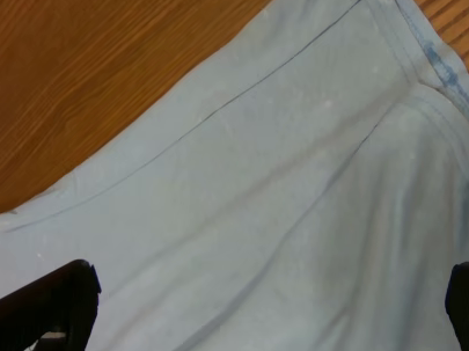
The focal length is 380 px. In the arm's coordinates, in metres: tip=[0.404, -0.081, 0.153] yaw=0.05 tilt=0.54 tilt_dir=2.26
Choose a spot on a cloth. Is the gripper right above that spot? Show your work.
Cloth: pixel (325, 172)
Spot straight below the gripper: (356, 196)
Gap right in the picture ~ -0.020 m
Gap up in the picture ~ 0.016 m
Picture right, in the arm's axes = (cos(yaw), sin(yaw)) = (cos(0.05), sin(0.05)) = (0.999, 0.050)
Picture up, in the arm's axes = (-sin(yaw), cos(yaw)) = (-0.050, 0.999)
Move = gap right * picture right + gap up * picture up = -0.020 * (0.999, 0.050) + 0.016 * (-0.050, 0.999) = (-0.021, 0.015) m
Goal = tip + move = (0.404, -0.081) + (-0.021, 0.015) = (0.383, -0.066) m
Length of the move = sqrt((-0.021)**2 + 0.015**2) = 0.026 m
Lined up (within 0.02 m)? 0.026 >= 0.02, so no
